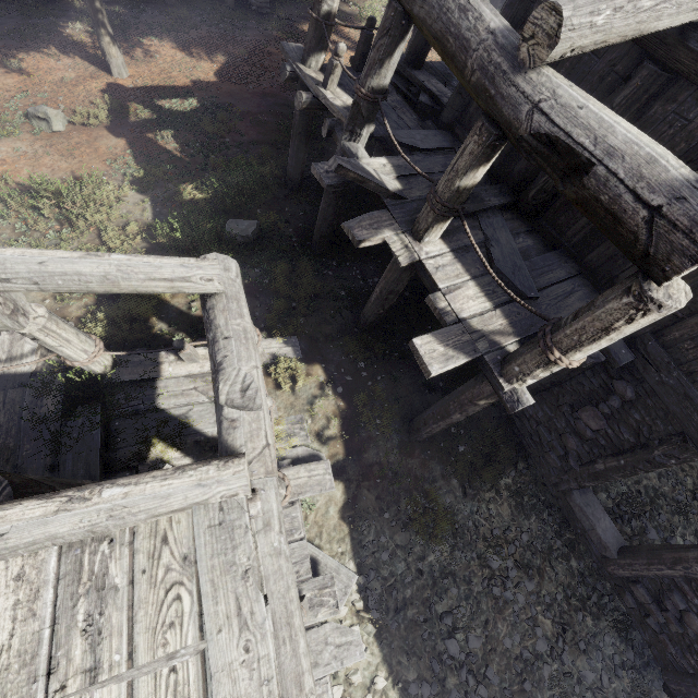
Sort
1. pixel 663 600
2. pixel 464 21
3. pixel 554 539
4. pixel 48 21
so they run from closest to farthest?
pixel 464 21
pixel 663 600
pixel 554 539
pixel 48 21

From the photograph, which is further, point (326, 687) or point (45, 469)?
point (45, 469)

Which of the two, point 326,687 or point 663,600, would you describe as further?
point 663,600

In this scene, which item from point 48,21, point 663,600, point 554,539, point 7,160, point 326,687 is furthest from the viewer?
point 48,21

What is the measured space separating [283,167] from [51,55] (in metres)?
8.46

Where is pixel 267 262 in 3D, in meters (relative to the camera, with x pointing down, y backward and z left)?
(-1.95, -7.86, 1.83)

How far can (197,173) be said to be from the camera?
898cm

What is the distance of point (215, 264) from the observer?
157 inches

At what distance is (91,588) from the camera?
2.36m

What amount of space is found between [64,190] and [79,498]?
773 centimetres

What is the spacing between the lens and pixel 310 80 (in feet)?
21.1

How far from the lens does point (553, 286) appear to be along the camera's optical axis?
196 inches

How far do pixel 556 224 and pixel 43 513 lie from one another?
6.83 meters

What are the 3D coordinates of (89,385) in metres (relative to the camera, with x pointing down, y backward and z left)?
(0.56, -5.31, 3.94)

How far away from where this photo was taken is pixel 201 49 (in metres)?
12.2

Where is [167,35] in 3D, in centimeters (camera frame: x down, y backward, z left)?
(-1116, -1242, 646)

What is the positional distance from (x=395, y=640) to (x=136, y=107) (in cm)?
1430

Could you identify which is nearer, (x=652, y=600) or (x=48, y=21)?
(x=652, y=600)

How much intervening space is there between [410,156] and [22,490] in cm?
662

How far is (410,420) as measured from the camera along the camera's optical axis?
656 cm

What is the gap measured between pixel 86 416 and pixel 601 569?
911 centimetres

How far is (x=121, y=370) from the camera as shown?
5691 mm

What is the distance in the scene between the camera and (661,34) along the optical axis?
3.81 meters
